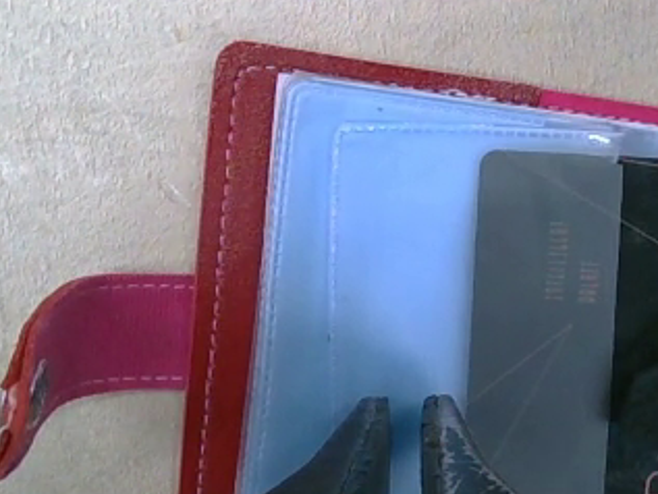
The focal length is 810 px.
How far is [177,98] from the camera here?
0.479 ft

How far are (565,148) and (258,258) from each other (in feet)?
0.195

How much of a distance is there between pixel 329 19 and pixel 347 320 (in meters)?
0.054

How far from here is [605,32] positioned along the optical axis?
5.94 inches

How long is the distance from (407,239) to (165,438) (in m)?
0.058

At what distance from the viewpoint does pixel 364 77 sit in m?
0.147

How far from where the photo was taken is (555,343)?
0.486 ft

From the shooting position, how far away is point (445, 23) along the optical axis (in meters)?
0.148

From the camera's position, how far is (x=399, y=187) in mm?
145

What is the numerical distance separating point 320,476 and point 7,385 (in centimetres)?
7.2

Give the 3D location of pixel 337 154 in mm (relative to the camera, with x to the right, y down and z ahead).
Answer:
(2, -16, 144)

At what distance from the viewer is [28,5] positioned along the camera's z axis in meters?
0.142

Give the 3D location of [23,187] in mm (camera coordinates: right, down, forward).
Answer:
(-51, -10, 146)

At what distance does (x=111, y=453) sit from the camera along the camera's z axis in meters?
0.153

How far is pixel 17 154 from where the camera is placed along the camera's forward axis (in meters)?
0.145

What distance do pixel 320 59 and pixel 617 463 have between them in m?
0.096

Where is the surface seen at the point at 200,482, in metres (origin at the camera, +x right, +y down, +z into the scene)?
(-0.024, 0.044, 0.154)

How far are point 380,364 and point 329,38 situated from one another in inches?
2.34
